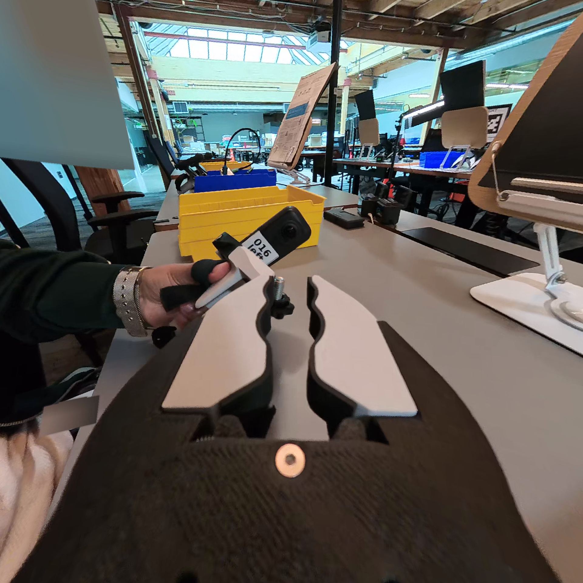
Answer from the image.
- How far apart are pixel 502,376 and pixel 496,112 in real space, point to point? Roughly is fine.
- ~118 inches
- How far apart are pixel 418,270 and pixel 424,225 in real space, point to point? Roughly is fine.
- ~12 inches
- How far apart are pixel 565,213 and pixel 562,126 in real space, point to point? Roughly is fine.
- ~4 inches
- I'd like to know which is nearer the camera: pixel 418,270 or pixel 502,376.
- pixel 502,376
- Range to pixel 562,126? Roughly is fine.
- ~10 inches
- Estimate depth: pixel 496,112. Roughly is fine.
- ~85 inches
